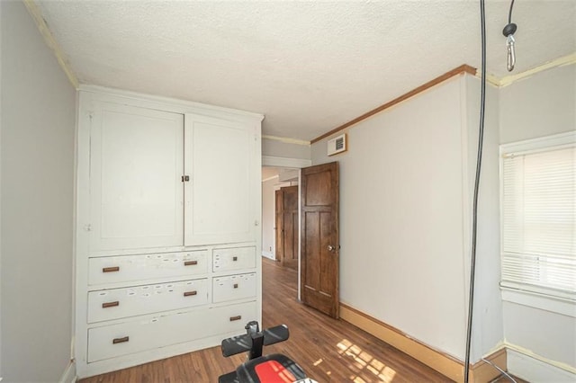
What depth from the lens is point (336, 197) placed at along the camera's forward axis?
3.43 metres

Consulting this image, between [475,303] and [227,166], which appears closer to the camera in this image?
[475,303]

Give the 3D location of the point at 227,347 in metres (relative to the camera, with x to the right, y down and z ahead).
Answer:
(-0.31, 0.79, 1.32)

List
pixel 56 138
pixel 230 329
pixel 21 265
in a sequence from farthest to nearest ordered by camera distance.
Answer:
pixel 230 329 > pixel 56 138 > pixel 21 265

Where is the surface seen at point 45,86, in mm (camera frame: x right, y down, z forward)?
(-1546, -668, 1656)

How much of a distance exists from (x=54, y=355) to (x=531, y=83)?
4120 mm

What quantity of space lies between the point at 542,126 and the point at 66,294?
3.96 metres

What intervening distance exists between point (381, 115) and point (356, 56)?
1124 mm

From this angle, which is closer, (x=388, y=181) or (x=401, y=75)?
(x=401, y=75)

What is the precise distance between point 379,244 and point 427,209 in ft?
2.36

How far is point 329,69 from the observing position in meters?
2.10

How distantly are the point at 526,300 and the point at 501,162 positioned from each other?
1162 mm

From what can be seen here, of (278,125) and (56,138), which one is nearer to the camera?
(56,138)

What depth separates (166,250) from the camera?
2.55 m

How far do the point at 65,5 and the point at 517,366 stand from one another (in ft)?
13.3

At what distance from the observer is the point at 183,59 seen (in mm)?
1957

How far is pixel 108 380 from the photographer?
2162 millimetres

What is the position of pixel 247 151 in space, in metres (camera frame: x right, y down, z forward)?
(-0.46, -0.46, 2.99)

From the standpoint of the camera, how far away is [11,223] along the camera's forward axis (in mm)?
1260

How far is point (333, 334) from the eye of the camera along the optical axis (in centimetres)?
294

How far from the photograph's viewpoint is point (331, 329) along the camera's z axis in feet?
10.1

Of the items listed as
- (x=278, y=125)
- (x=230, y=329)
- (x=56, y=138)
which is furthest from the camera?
(x=278, y=125)

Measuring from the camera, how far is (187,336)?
2.58m
